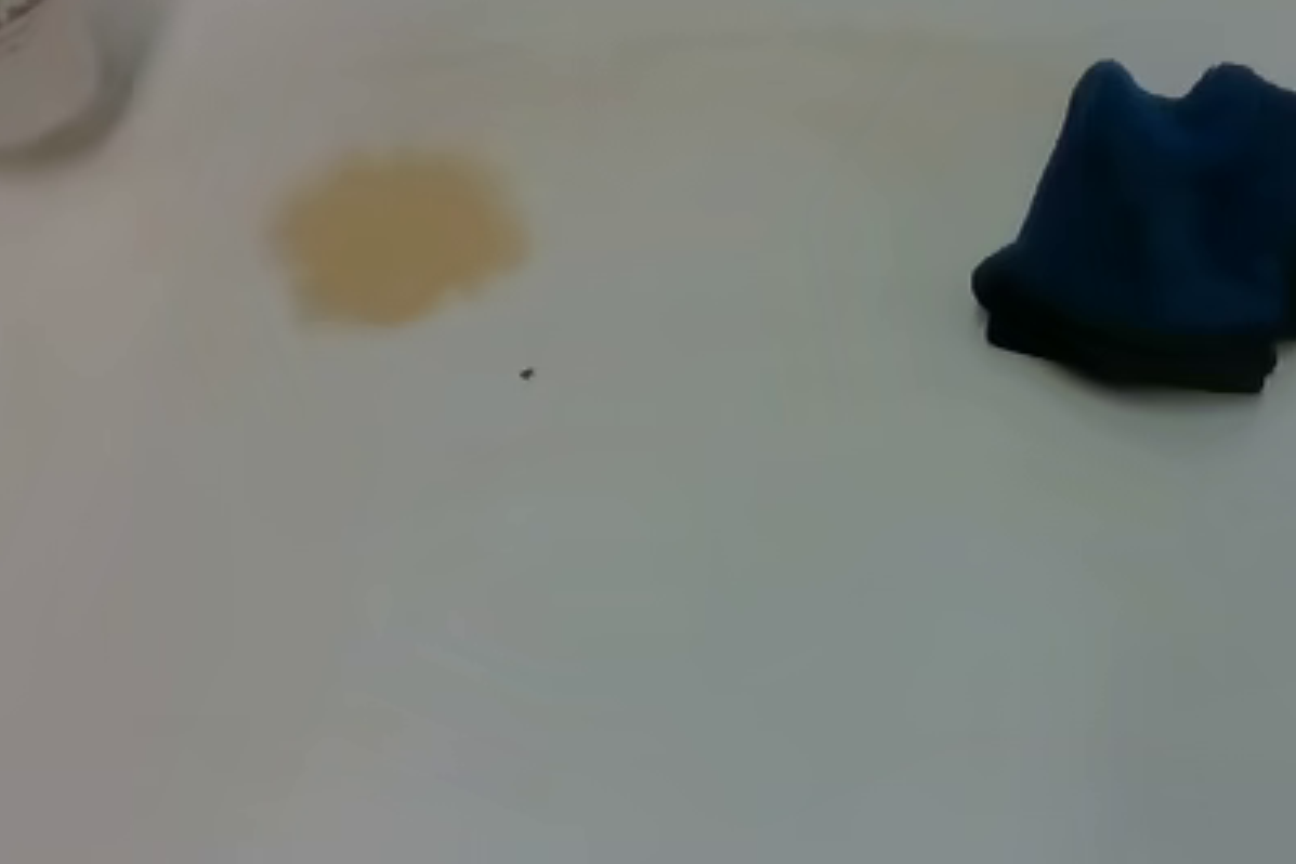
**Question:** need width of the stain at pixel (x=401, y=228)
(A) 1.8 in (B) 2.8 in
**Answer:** B

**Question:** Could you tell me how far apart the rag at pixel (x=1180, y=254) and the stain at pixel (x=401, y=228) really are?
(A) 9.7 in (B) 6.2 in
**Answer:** A

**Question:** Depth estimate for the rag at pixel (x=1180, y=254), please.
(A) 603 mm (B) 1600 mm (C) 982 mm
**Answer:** A

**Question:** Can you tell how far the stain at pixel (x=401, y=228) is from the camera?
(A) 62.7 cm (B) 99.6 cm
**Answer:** A

